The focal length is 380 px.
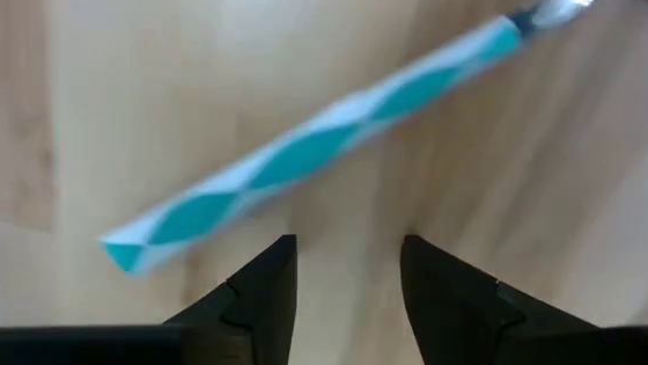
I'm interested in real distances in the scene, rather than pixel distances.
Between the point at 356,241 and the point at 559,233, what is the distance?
55 mm

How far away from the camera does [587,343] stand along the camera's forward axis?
1.66 inches

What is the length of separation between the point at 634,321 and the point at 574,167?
0.053 metres

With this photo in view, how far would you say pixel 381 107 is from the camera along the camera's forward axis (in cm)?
9.0

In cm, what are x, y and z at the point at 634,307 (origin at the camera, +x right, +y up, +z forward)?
(8.8, -3.6, 10.7)

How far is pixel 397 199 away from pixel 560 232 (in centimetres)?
4.5

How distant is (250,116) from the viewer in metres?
0.102

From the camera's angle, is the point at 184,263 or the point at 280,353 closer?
the point at 280,353

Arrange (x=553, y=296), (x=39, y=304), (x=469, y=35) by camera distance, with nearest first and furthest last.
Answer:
(x=469, y=35), (x=553, y=296), (x=39, y=304)

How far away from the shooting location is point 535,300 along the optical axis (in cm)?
6.7

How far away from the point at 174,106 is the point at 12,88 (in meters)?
0.049

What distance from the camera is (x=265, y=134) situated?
0.103 metres

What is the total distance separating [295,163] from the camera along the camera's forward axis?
96 mm

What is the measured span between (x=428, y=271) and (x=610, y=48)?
0.064 m

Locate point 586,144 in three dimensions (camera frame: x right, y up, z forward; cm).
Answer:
(6.5, 0.9, 9.3)

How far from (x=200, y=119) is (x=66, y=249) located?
70 millimetres

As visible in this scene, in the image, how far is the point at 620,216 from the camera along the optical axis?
9.9 cm

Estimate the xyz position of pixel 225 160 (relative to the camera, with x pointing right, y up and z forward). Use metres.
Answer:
(-0.029, 0.006, 0.107)

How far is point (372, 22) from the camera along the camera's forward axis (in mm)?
89

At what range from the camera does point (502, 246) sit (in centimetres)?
10.6

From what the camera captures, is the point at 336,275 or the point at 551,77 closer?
the point at 551,77

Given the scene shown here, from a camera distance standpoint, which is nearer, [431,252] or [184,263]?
[431,252]

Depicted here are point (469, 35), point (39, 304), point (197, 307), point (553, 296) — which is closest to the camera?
point (197, 307)
